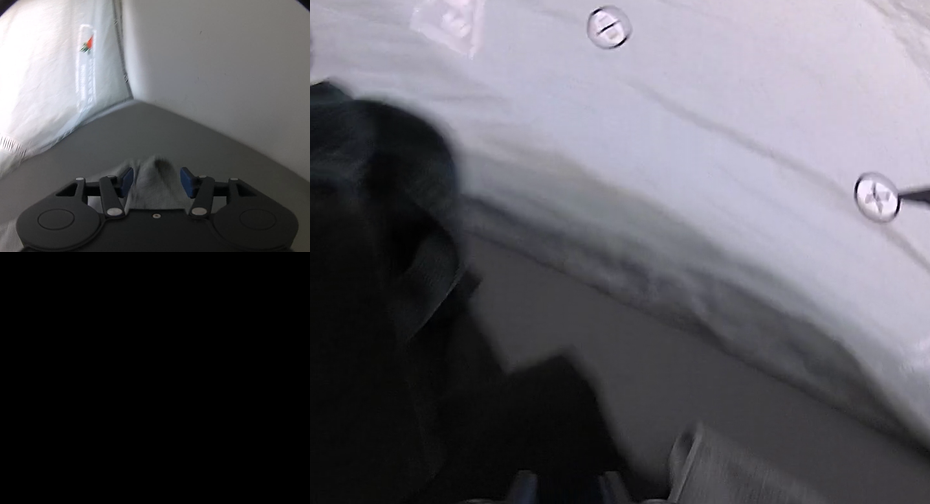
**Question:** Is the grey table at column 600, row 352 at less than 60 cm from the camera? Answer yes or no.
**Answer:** Yes

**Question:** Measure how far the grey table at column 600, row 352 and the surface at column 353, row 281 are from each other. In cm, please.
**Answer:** I get 17.5 cm.

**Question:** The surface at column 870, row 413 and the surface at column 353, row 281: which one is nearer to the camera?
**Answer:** The nearer one is the surface at column 353, row 281.

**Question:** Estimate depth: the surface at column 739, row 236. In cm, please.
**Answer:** Depth: 29.1 cm.

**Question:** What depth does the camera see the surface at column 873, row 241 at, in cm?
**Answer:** The depth is 24.5 cm.

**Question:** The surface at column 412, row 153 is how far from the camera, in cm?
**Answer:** Somewhere near 18.2 cm.

